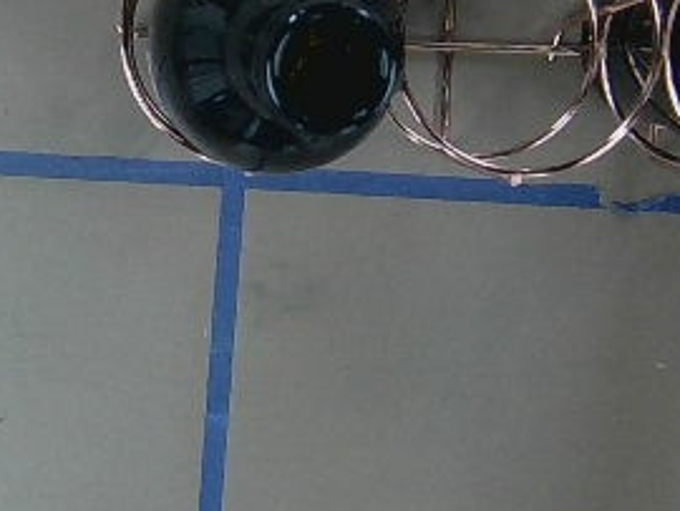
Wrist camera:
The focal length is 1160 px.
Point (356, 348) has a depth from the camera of 0.50 meters.
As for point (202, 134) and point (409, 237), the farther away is point (409, 237).
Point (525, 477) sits 0.52 meters from the camera.
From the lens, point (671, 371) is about 0.52 meters away.
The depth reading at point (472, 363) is 0.51 meters.
